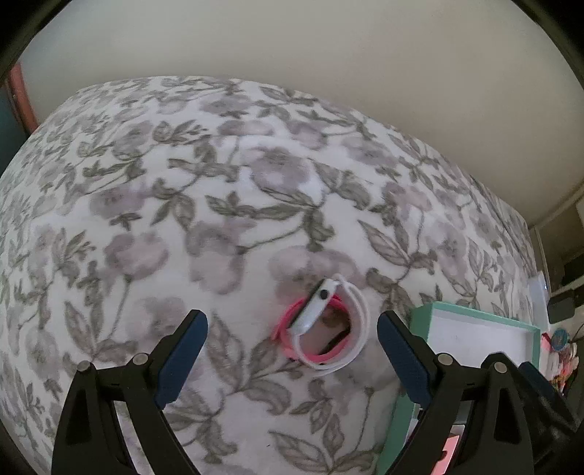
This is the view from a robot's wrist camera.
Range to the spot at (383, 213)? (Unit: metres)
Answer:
0.212 metres
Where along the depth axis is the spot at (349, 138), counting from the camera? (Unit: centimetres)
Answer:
25.8 centimetres
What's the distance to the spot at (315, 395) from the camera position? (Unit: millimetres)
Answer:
139 millimetres
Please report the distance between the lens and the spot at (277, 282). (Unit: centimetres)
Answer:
16.9 centimetres
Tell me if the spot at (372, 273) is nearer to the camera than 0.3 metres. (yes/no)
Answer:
yes
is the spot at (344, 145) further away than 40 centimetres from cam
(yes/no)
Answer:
no
